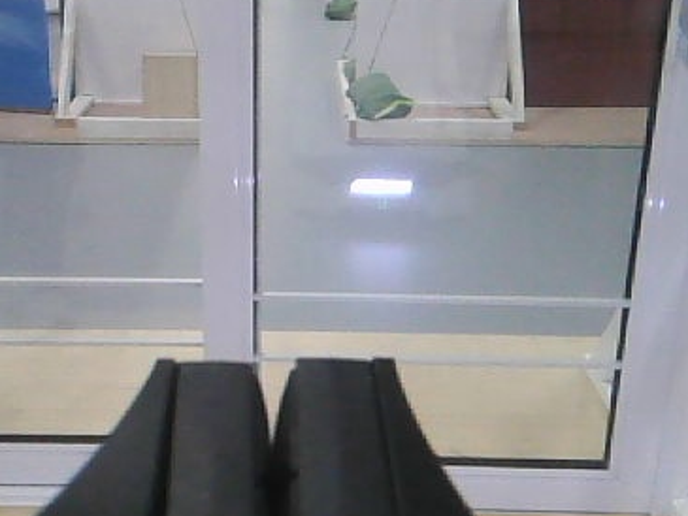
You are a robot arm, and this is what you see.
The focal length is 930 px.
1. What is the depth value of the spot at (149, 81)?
approximately 1.30 meters
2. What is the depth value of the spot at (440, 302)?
approximately 1.44 meters
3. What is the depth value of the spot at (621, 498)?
approximately 1.56 meters
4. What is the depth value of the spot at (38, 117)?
approximately 1.32 meters
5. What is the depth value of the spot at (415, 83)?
approximately 1.31 meters
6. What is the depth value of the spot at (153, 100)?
approximately 1.31 meters
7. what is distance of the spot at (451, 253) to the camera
approximately 1.41 meters
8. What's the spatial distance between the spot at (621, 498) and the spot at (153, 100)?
approximately 0.97 meters
